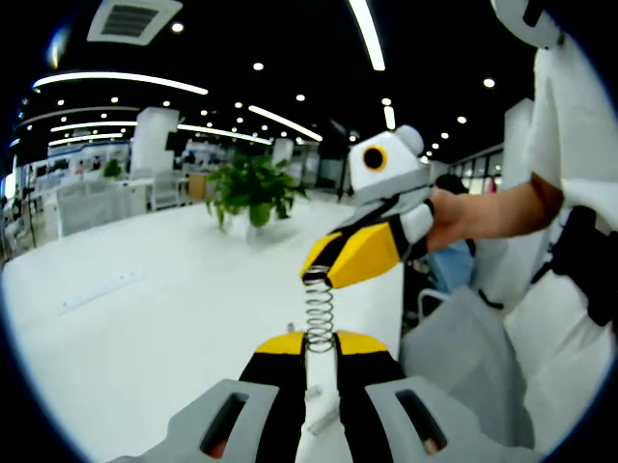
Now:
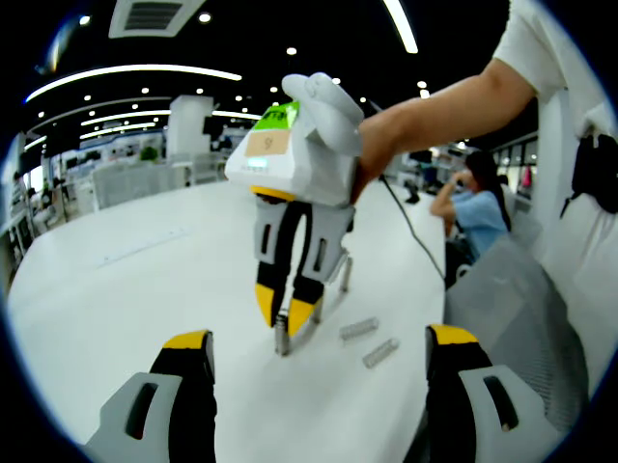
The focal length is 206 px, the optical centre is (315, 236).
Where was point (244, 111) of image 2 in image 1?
[209, 126]
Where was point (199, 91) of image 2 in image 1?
[166, 103]
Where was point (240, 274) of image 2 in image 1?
[186, 331]
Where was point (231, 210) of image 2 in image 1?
[181, 247]
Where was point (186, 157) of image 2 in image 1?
[149, 173]
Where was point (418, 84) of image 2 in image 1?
[382, 101]
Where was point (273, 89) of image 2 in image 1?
[238, 104]
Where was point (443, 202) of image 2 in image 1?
hidden
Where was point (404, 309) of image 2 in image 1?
hidden
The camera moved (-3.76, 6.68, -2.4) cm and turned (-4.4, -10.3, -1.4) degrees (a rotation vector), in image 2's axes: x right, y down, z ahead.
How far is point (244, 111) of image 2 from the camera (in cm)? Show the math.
Match in image 1: (209, 126)
Lens distortion: too large to triangulate
Depth by eye ≈ 506.1 cm
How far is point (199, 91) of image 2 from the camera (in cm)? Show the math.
Match in image 1: (166, 103)
Lens distortion: too large to triangulate
Depth by eye ≈ 379.7 cm
